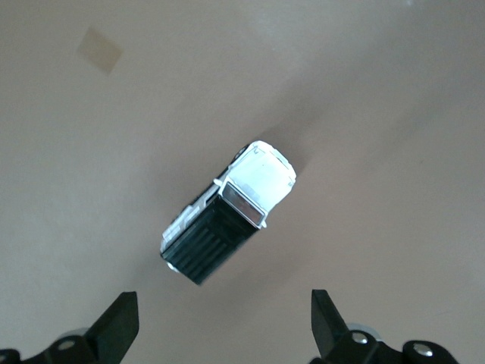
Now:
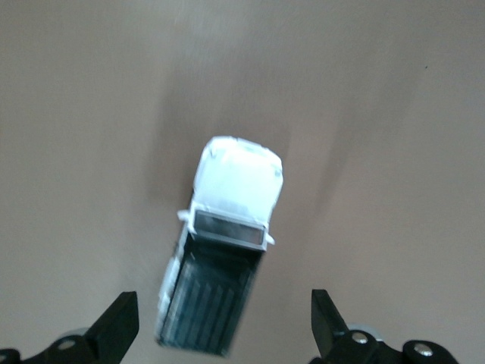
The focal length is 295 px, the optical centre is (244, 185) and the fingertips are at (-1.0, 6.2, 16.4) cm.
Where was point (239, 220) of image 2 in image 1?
[252, 202]
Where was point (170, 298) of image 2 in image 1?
[182, 229]
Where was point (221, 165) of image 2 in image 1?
[257, 161]
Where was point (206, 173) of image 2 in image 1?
[244, 161]
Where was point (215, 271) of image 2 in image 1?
[221, 227]
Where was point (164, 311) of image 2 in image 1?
[172, 238]
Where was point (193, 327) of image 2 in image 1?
[188, 256]
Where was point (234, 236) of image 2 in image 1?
[243, 211]
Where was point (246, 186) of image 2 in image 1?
[266, 183]
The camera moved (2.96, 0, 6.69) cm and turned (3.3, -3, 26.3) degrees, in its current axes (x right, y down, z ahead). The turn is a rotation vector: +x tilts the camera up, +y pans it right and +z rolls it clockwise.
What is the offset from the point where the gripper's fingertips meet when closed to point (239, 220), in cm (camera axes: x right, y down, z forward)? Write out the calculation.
In image 1: (252, 202)
Lens distortion: small
With the camera's turn undone = (252, 202) rotated by (-3.3, 3, -26.3) degrees = (278, 210)
Shift in x = 278 - 239 = 39 px
Pixels from centre = 278 - 244 = 34 px
Depth = (focal length * move right - pixels from centre * move ahead) / shift = (295 * 2.96 - 34 * 6.69) / 39 = (873.2 - 227.46) / 39 = 645.74 / 39 = 16.6 cm
Right of the camera = (x - centre x) * depth / focal length = (239 - 244) * 16.6 / 295 = -0.3 cm
Down from the camera = (y - centre y) * depth / focal length = (220 - 185) * 16.6 / 295 = 2.0 cm
Offset = (right, down, depth) - fingertips = (-0.3, 2.0, 16.6) - (-1.0, 6.2, 16.4) = (0.7, -4.2, 0.2) cm
If I closed now, would that point be between the fingertips? no
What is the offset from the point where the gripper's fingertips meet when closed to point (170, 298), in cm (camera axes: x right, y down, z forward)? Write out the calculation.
In image 1: (182, 229)
Lens distortion: small
With the camera's turn undone = (182, 229) rotated by (-3.3, 3, -26.3) degrees = (227, 265)
Shift in x = 227 - 170 = 57 px
Pixels from centre = 227 - 244 = -17 px
Depth = (focal length * move right - pixels from centre * move ahead) / shift = (295 * 2.96 - (-17) * 6.69) / 57 = (873.2 - (-113.73)) / 57 = 986.93 / 57 = 17.3 cm
Right of the camera = (x - centre x) * depth / focal length = (170 - 244) * 17.3 / 295 = -4.3 cm
Down from the camera = (y - centre y) * depth / focal length = (298 - 185) * 17.3 / 295 = 6.6 cm
Offset = (right, down, depth) - fingertips = (-4.3, 6.6, 17.3) - (-1.0, 6.2, 16.4) = (-3.3, 0.4, 0.9) cm
If I closed now, would that point be between the fingertips? maybe
